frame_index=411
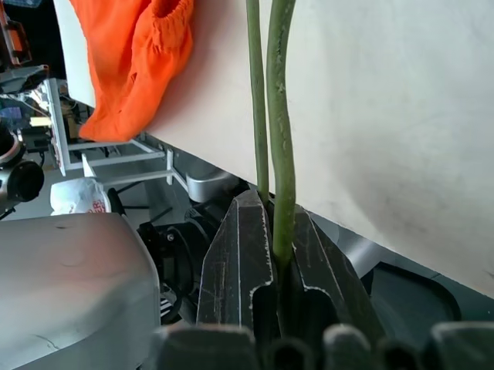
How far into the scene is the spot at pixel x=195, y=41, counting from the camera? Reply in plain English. Looking through the camera, the spot at pixel x=195, y=41 is about 7.6 in away.
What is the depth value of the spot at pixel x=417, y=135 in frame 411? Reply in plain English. The camera is separated from the spot at pixel x=417, y=135 in frame 411 by 3.8 in.
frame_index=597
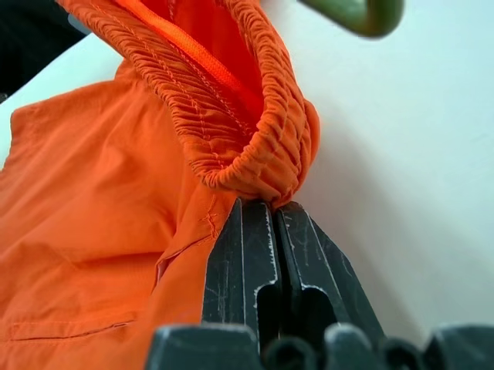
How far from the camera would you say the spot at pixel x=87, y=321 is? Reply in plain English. Relative to the camera, the spot at pixel x=87, y=321 sits at a depth of 5.6 in.
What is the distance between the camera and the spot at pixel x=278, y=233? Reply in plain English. The range from the camera to the spot at pixel x=278, y=233 is 2.8 in.
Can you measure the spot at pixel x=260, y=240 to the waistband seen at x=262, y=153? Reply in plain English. The distance separating the spot at pixel x=260, y=240 and the waistband seen at x=262, y=153 is roughly 0.7 in.
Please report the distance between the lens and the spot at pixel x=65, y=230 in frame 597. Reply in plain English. From the lens, the spot at pixel x=65, y=230 in frame 597 is about 7.0 in away.
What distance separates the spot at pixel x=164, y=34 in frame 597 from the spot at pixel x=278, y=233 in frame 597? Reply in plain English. The distance separating the spot at pixel x=164, y=34 in frame 597 and the spot at pixel x=278, y=233 in frame 597 is roughly 3.5 in.
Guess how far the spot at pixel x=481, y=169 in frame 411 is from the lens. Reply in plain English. The spot at pixel x=481, y=169 in frame 411 lies at roughly 3.3 in from the camera.
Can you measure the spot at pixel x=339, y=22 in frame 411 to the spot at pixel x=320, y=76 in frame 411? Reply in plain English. The estimated distance from the spot at pixel x=320, y=76 in frame 411 to the spot at pixel x=339, y=22 in frame 411 is 0.8 in.
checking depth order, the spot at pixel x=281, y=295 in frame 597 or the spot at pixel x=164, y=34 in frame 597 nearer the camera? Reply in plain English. Of the two, the spot at pixel x=281, y=295 in frame 597 and the spot at pixel x=164, y=34 in frame 597, the one nearest the camera is the spot at pixel x=281, y=295 in frame 597.
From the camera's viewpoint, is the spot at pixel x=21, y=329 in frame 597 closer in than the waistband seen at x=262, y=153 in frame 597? nope
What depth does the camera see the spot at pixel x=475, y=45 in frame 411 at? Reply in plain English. The image puts the spot at pixel x=475, y=45 in frame 411 at a depth of 3.2 in.
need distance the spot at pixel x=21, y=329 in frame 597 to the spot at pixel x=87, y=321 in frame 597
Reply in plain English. Between the spot at pixel x=21, y=329 in frame 597 and the spot at pixel x=87, y=321 in frame 597, the distance is 1.8 in.
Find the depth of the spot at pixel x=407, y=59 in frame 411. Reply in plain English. Measured from the camera, the spot at pixel x=407, y=59 in frame 411 is 3.7 in away.
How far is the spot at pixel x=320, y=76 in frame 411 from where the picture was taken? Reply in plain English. The spot at pixel x=320, y=76 in frame 411 lies at roughly 4.8 in from the camera.
